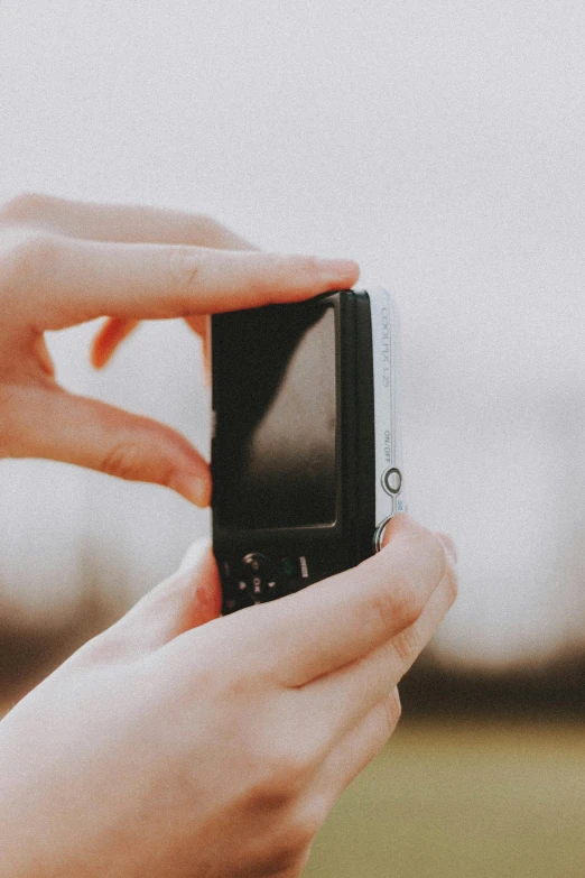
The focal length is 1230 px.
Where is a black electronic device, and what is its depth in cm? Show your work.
Pixel: (304, 441)
Edge pixels: (275, 598), (331, 293)
Apparent span = √((331 - 275)² + (598 - 293)²) = 310 px
Actual span ≈ 8.1 cm
Depth = focal length · actual span / apparent span = 1230 · 8.1 / 310 = 32.1 cm
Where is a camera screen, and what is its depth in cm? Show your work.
Pixel: (276, 416)
Edge pixels: (274, 526), (278, 306)
Apparent span = √((278 - 274)² + (526 - 306)²) = 220 px
Actual span ≈ 5.9 cm
Depth = focal length · actual span / apparent span = 1230 · 5.9 / 220 = 33.0 cm
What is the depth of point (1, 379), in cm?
32.6
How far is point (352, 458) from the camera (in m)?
0.307
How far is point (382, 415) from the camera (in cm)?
30.9
